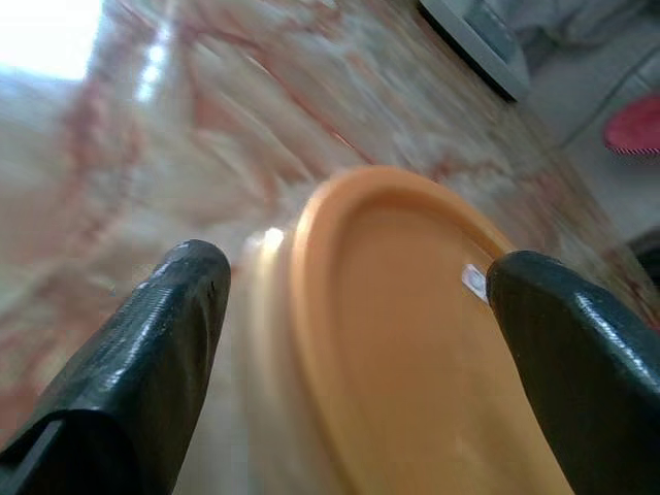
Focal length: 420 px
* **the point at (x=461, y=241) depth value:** 6.7 in.
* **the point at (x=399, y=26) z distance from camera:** 19.7 in.
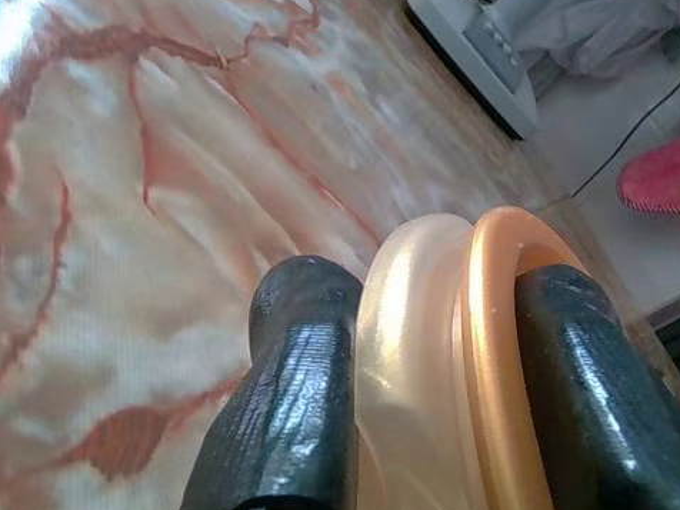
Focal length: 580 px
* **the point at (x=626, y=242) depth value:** 34.5 in.
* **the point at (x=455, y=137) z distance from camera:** 20.0 in.
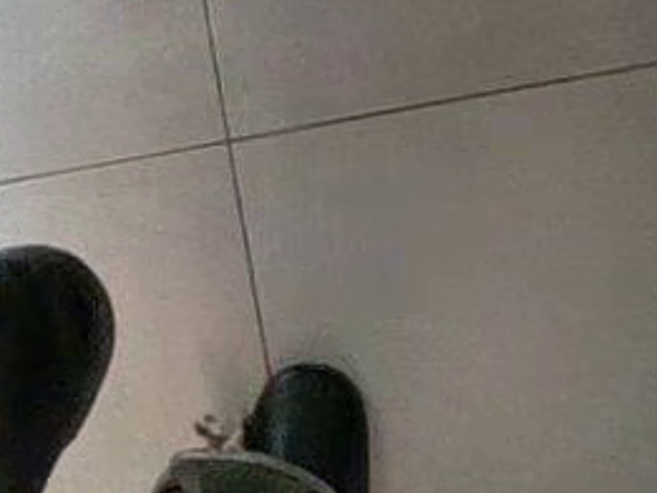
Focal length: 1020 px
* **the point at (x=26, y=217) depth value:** 25.1 in.
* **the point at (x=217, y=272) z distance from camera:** 24.8 in.
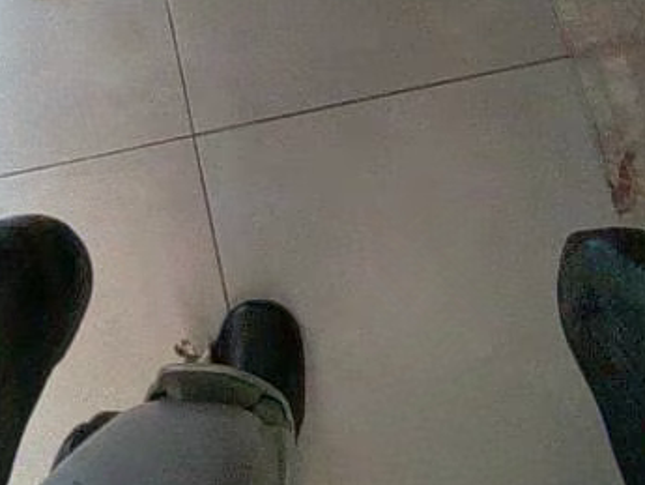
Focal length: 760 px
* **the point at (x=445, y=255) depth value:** 24.8 in.
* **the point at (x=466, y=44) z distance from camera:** 24.7 in.
